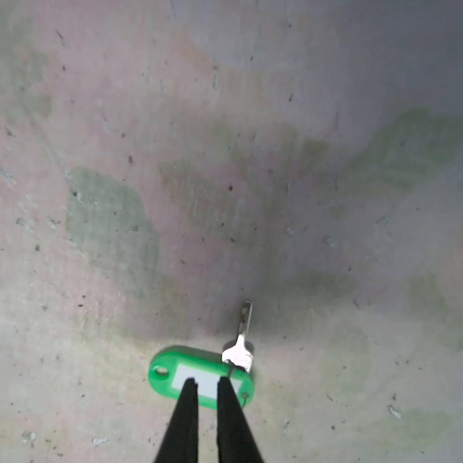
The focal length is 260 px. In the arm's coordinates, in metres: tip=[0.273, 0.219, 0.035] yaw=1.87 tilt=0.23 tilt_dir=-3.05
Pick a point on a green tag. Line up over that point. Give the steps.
Green tag: pixel (187, 354)
Where the gripper would land: (199, 350)
Gap right in the image ≈ -0.005 m
Gap up in the image ≈ -0.002 m
Image right, in the arm's axes = (cos(yaw), sin(yaw)) = (cos(1.87), sin(1.87)) = (-0.295, 0.956)
Image up, in the arm's axes = (-sin(yaw), cos(yaw)) = (-0.956, -0.295)
Move = gap right · image right + gap up · image up = -0.005 · (-0.295, 0.956) + (-0.002) · (-0.956, -0.295) = (0.003, -0.004) m
New position = tip + move = (0.273, 0.219) + (0.003, -0.004) = (0.276, 0.215) m
Distance to move = √(0.003² + (-0.004)²) = 0.005 m
Lined up already (within 0.02 m)? 0.005 < 0.02, so yes
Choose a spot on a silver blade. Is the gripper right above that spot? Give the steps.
Silver blade: pixel (246, 321)
Where the gripper would land: (199, 350)
Gap right in the image ≈ 0.022 m
Gap up in the image ≈ 0.012 m
Image right, in the arm's axes = (cos(yaw), sin(yaw)) = (cos(1.87), sin(1.87)) = (-0.295, 0.956)
Image up, in the arm's axes = (-sin(yaw), cos(yaw)) = (-0.956, -0.295)
Move = gap right · image right + gap up · image up = 0.022 · (-0.295, 0.956) + 0.012 · (-0.956, -0.295) = (-0.018, 0.017) m
New position = tip + move = (0.273, 0.219) + (-0.018, 0.017) = (0.255, 0.236) m
Distance to move = √((-0.018)² + 0.017²) = 0.025 m
Lined up (within 0.02 m)? 0.025 ≥ 0.02, so no
